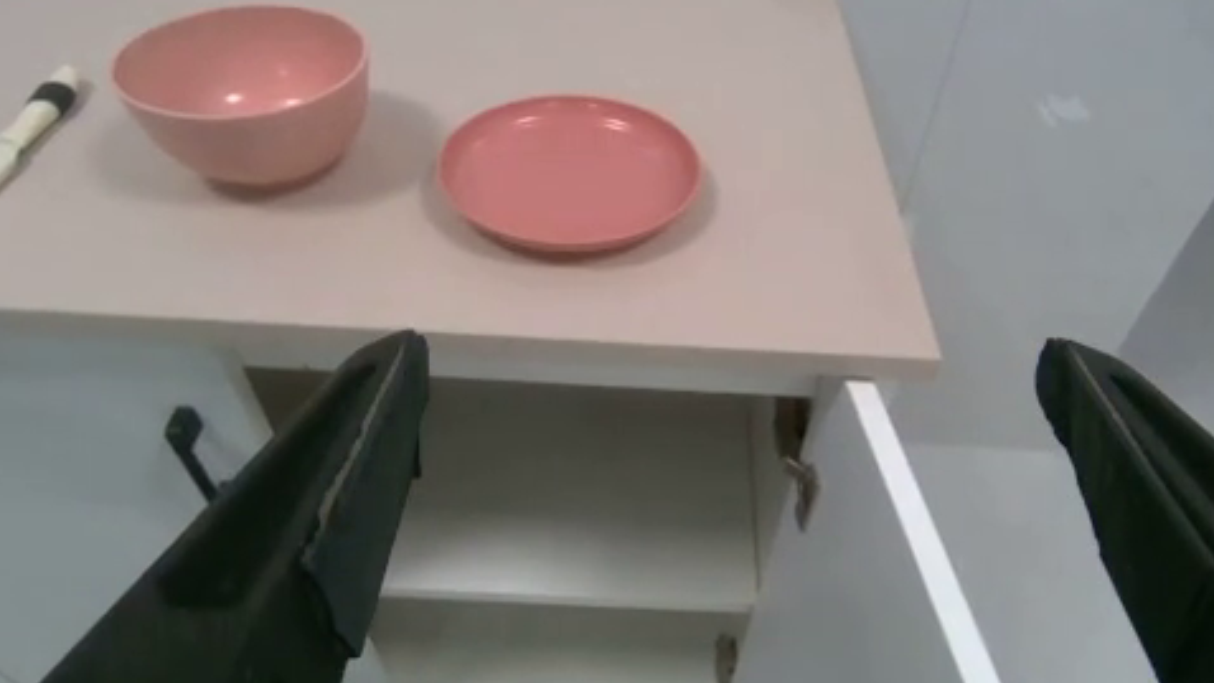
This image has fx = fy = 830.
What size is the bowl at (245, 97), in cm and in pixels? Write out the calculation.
Physical size ≈ 14.0 cm
Edges: (120, 97), (366, 97)
Size in pixels = 366 − 120 = 246 px
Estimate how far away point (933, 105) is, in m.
0.980
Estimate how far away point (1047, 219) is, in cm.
110.5
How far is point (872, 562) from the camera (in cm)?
46.3
